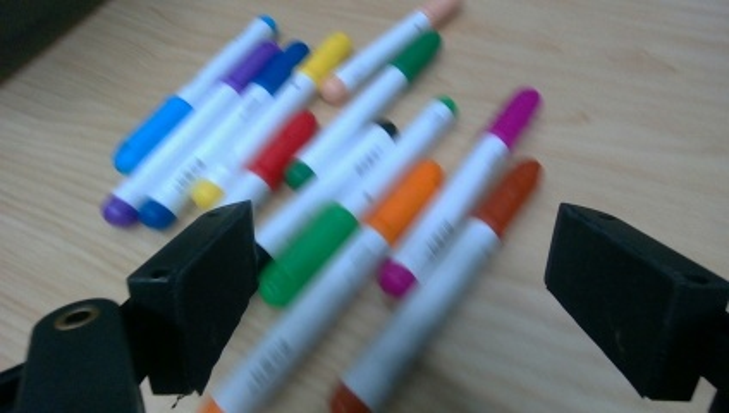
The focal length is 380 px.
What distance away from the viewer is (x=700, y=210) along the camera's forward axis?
0.172 meters

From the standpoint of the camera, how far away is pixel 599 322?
74mm

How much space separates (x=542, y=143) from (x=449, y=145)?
4.9cm

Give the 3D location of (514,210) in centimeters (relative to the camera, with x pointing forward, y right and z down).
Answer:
(15.9, 6.5, 0.2)

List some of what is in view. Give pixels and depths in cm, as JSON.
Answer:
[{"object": "green-capped marker", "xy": [310, 250], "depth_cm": 14.7}]

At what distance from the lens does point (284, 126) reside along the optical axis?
0.603 ft

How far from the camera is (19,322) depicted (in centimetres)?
14.8

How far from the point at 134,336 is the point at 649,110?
25.7 cm

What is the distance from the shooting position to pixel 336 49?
21.9 centimetres

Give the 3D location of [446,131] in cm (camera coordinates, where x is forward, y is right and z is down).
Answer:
(20.1, 4.4, -4.0)

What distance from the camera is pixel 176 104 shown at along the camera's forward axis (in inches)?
7.60

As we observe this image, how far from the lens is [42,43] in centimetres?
25.2

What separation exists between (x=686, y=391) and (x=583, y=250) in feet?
0.091

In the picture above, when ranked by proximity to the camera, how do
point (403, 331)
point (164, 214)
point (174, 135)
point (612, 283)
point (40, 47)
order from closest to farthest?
point (612, 283)
point (403, 331)
point (164, 214)
point (174, 135)
point (40, 47)

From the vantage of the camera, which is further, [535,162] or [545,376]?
[535,162]

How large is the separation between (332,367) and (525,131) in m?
0.153

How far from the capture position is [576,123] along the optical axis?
0.203m

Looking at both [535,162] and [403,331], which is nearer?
[403,331]
